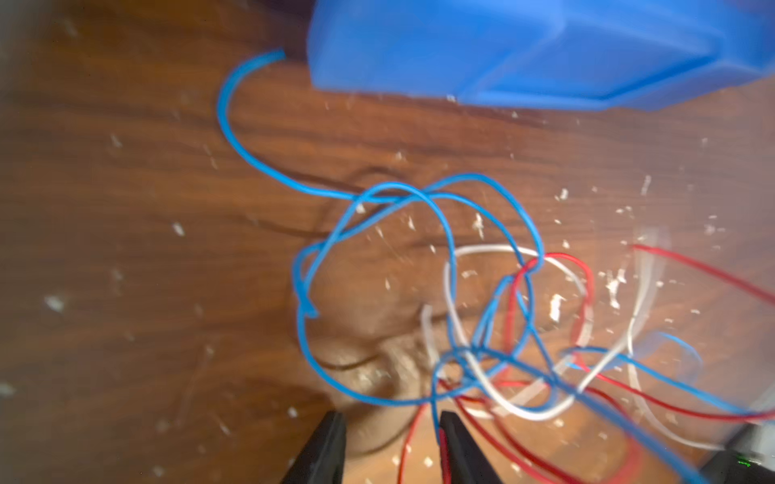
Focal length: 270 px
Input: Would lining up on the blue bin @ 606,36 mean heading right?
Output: Yes
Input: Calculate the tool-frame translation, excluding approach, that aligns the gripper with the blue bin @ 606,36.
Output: Right 4.8 cm, up 10.3 cm
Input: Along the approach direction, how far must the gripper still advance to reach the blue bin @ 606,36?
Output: Around 1.3 cm
